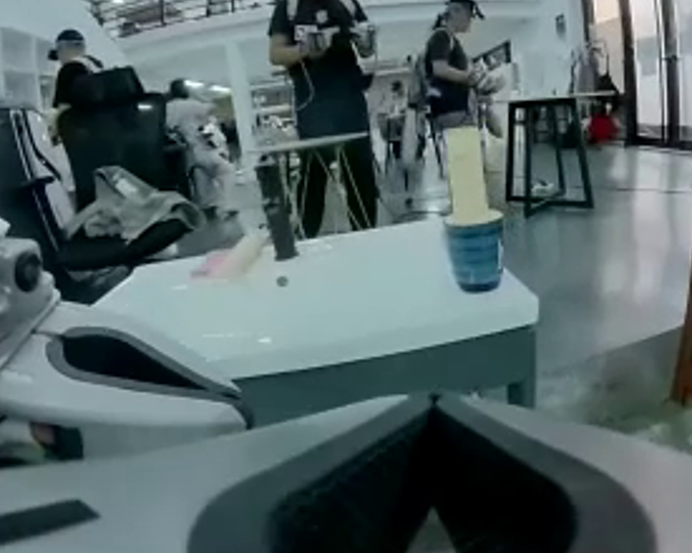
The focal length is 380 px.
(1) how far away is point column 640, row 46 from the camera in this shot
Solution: 326.4 cm
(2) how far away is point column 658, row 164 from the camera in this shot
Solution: 274.1 cm
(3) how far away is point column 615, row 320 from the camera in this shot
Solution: 105.8 cm
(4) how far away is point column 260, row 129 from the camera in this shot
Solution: 613.6 cm
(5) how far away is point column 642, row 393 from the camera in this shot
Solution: 99.8 cm
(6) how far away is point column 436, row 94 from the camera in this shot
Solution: 213.4 cm
